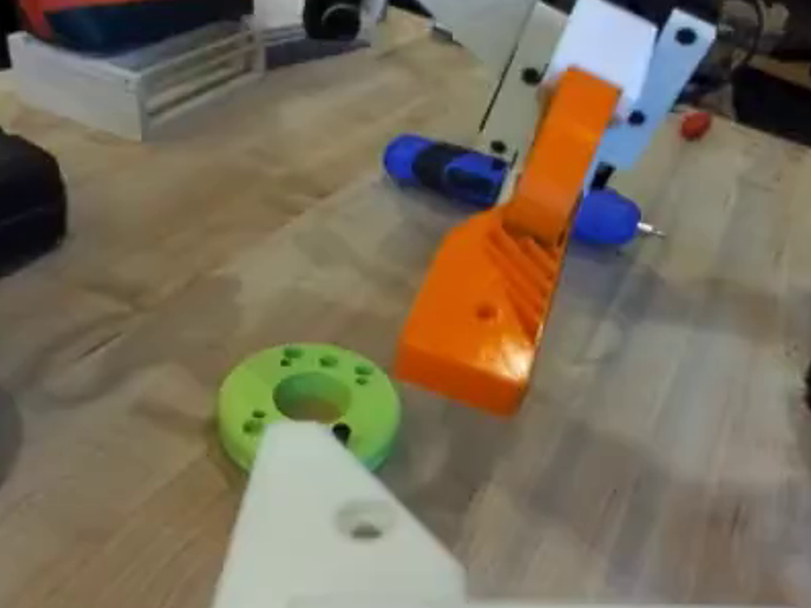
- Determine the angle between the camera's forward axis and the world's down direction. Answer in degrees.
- 55°
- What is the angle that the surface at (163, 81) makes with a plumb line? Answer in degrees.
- 13°
